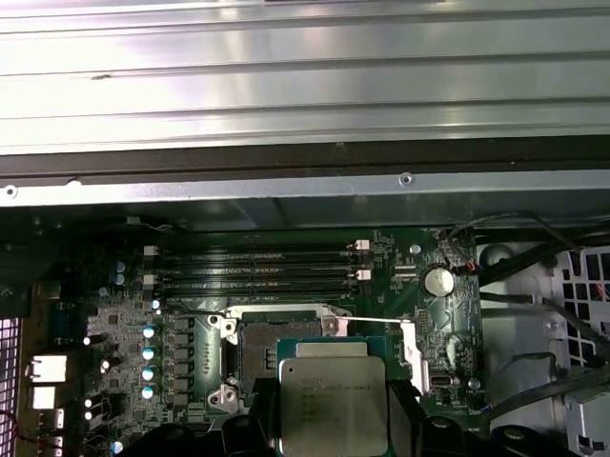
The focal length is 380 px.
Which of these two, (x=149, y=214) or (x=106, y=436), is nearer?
(x=149, y=214)

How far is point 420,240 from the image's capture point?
273 mm

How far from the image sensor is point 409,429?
116mm

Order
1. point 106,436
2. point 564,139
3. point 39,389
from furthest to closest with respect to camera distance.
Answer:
point 106,436 > point 39,389 > point 564,139

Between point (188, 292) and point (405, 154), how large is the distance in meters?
0.200

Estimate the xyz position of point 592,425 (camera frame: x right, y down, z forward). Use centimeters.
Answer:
(13.8, 9.2, 17.9)

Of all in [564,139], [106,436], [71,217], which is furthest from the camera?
[106,436]

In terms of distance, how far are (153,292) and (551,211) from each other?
0.871 ft

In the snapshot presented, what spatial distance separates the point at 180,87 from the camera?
321 mm

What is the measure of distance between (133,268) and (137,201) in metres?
0.166

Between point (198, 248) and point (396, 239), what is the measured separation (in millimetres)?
144

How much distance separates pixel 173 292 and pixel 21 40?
0.271m

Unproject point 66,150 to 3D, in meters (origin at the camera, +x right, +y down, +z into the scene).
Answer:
(-0.203, -0.071, 0.320)

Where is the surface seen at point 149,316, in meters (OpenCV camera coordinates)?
(-0.112, 0.060, 0.273)

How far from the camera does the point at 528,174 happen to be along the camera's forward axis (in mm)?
126

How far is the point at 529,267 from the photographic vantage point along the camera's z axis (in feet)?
0.937

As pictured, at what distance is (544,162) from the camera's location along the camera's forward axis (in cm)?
12.6

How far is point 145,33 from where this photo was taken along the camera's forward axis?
32.6cm

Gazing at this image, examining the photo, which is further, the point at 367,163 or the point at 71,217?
the point at 71,217

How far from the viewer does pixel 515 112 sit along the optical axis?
1.010 ft

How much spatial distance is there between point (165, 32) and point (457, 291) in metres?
0.321

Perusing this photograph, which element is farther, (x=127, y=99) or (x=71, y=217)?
(x=127, y=99)

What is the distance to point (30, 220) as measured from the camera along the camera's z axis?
0.207 m
